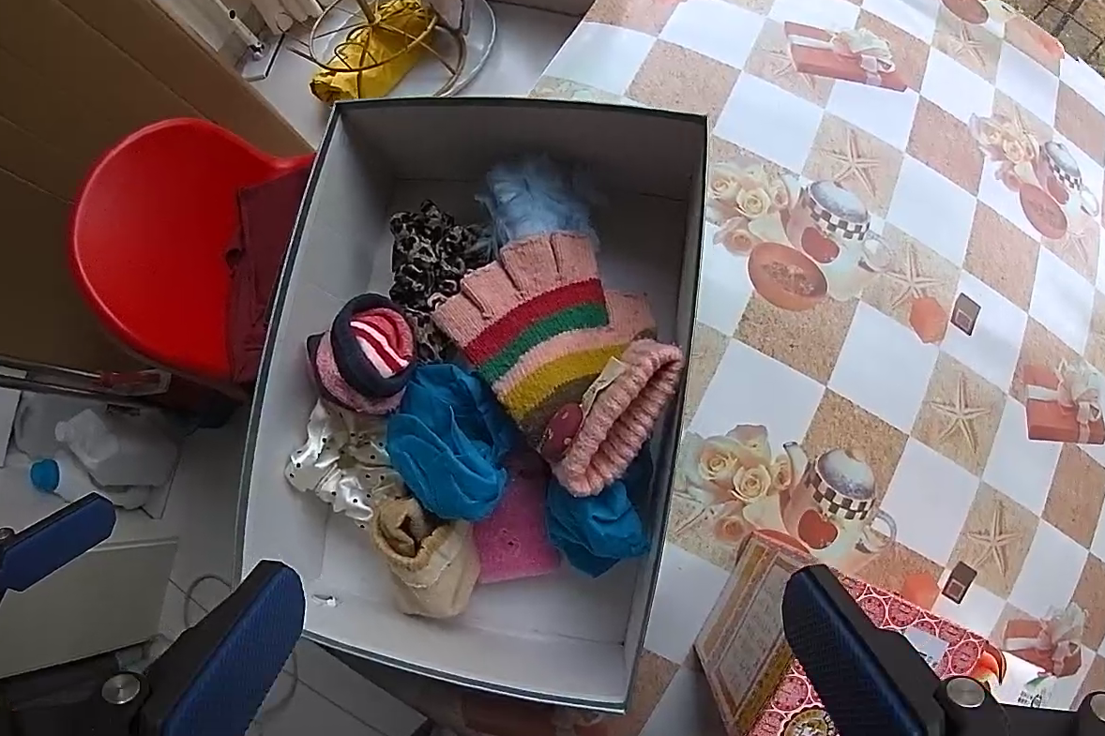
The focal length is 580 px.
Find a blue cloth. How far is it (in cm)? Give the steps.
Position in the image: (452, 438)
Opposite edges: (420, 503), (483, 382)
Size in the image = √((483 − 420)² + (503 − 382)²) = 136 px
True size ≈ 7.2 cm
Distance = focal length × true size / size in the image = 580 × 7.2 / 136 = 30.7 cm
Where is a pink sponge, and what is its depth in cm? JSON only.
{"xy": [515, 548], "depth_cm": 31.5}
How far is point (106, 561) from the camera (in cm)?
80.1
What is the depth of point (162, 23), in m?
0.53
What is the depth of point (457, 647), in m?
0.28
